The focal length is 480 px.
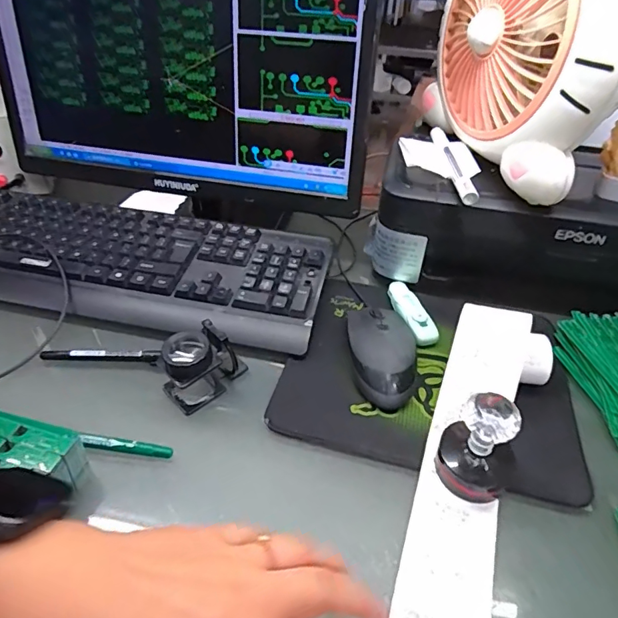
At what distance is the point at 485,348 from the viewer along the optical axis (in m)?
0.404

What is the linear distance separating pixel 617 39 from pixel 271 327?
1.193 feet

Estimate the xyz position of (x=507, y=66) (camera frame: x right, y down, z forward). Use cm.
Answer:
(18.6, -22.6, 42.1)

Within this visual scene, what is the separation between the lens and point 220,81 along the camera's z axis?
18.97 inches

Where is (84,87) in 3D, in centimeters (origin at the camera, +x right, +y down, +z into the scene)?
(-25.2, -25.0, 51.7)

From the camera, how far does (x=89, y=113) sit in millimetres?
541

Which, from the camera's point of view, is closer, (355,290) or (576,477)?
(576,477)

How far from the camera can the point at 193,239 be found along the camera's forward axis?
529mm

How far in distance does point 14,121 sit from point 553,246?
0.632 m

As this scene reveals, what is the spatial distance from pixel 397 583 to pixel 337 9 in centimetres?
46.1

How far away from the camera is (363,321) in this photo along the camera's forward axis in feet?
1.486

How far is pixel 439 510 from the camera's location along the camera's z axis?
13.65 inches

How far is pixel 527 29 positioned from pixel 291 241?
0.306 m

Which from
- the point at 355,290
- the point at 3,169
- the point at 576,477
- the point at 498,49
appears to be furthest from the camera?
the point at 3,169

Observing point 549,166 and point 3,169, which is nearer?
point 549,166

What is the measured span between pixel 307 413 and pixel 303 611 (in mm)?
178

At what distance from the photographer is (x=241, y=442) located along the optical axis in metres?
0.386

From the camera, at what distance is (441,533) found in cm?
33.6

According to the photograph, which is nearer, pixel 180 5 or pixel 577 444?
pixel 577 444

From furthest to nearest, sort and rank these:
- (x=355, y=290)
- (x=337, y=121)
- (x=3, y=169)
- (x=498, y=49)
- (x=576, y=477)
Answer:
(x=3, y=169) → (x=355, y=290) → (x=337, y=121) → (x=498, y=49) → (x=576, y=477)

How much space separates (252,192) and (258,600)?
40.8 cm

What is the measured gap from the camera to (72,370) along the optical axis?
1.438ft

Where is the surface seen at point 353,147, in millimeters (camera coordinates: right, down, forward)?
(48, -171, 489)
